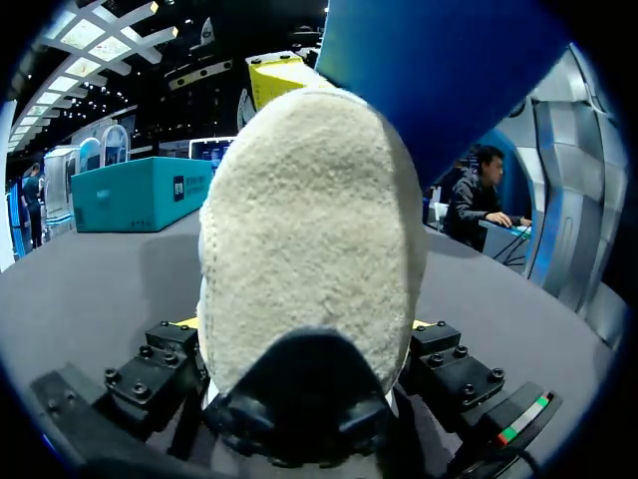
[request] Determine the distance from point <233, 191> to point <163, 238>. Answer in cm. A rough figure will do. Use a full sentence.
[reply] Point <233, 191> and point <163, 238> sit about 34 centimetres from each other.
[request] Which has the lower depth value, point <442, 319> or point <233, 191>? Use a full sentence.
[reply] Of point <442, 319> and point <233, 191>, the camera is closer to point <233, 191>.
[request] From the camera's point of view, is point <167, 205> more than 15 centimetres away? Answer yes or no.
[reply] Yes
